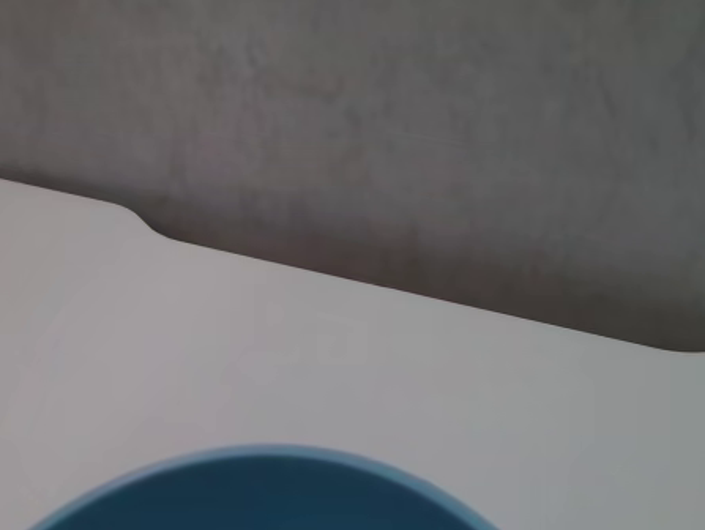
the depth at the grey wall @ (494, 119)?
about 51.1 cm
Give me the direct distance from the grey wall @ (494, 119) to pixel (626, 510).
about 21.4 cm
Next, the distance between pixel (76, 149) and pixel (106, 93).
about 5.6 cm
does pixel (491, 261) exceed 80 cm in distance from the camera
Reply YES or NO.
NO
